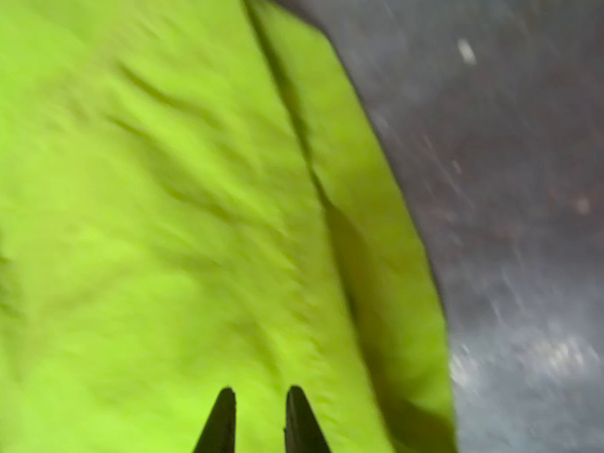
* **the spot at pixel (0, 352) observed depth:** 18 cm
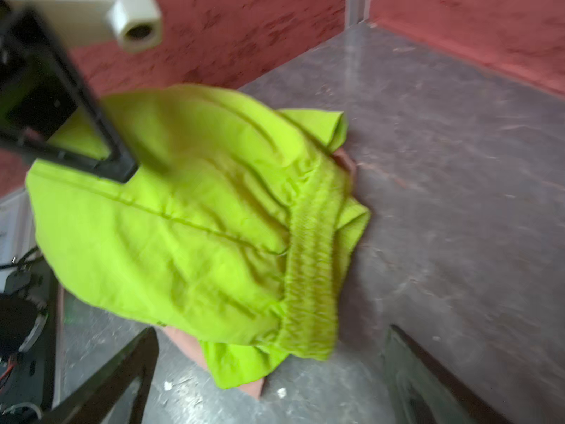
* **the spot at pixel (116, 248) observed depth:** 17 cm
